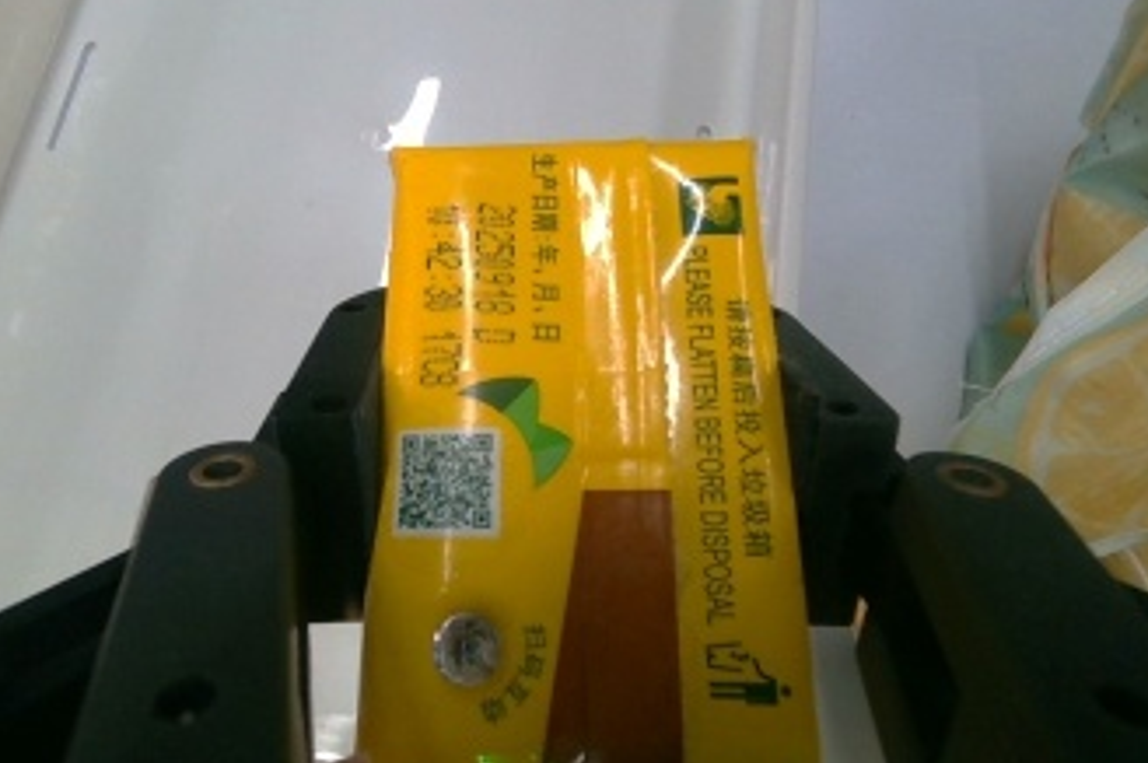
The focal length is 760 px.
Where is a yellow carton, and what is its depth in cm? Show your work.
Position in the image: (586, 460)
Edges: (383, 463), (785, 463)
Span in the image = 785 - 383 = 402 px
True span ≈ 4.5 cm
Depth = focal length × true span / span in the image = 760 × 4.5 / 402 = 8.5 cm
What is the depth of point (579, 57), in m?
0.210
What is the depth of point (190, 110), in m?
0.208
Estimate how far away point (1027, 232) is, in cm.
19.3
